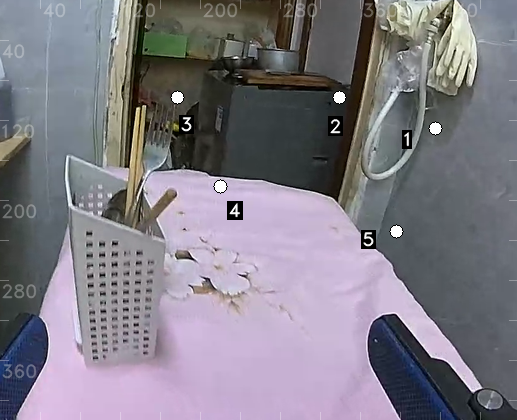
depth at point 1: 979 mm
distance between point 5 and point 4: 666 mm
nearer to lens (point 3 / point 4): point 4
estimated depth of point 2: 1449 mm
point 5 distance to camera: 1151 mm
